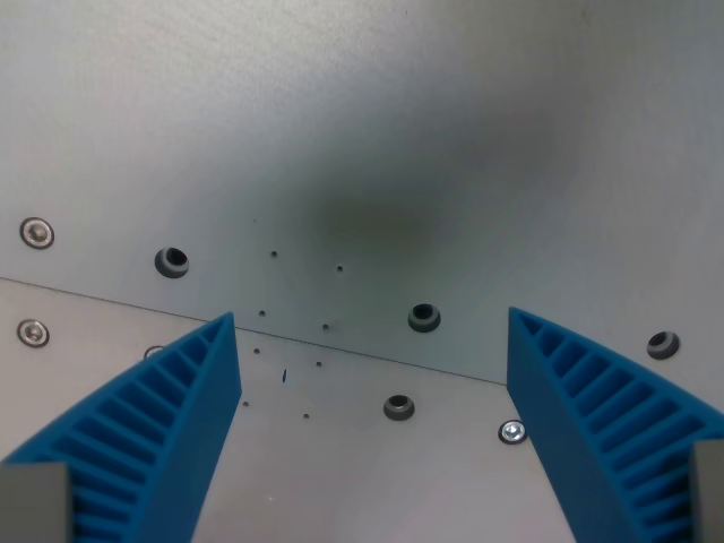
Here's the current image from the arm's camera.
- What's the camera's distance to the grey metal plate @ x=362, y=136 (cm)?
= 34.5
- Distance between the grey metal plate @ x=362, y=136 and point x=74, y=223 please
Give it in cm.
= 16.1
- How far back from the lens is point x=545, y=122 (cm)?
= 34.2
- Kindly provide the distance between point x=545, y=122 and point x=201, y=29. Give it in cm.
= 17.2
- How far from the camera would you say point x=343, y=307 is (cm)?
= 38.7
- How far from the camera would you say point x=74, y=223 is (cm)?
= 36.7
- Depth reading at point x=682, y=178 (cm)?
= 35.5
